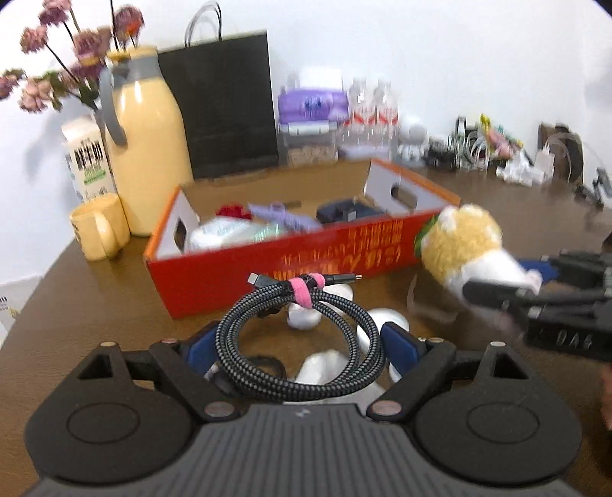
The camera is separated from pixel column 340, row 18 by 0.505 meters.
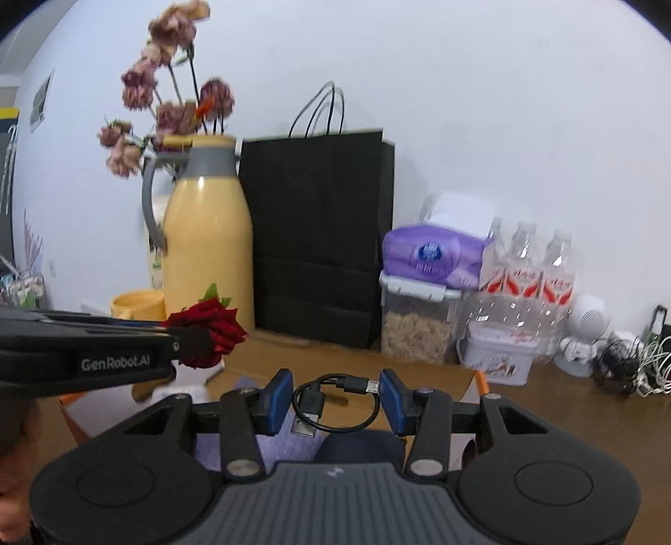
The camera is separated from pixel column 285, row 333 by 0.511 meters.
